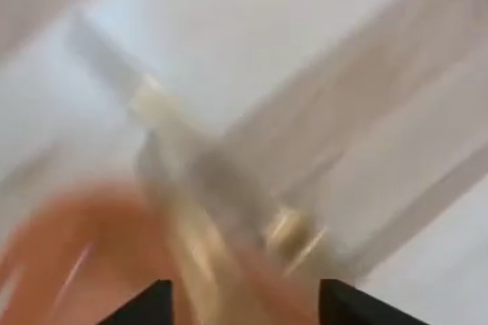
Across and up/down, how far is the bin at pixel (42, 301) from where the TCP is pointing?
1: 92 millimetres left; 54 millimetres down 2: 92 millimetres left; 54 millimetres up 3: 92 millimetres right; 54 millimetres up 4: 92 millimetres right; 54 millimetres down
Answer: 1
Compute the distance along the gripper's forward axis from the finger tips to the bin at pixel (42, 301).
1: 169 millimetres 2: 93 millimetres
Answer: 2
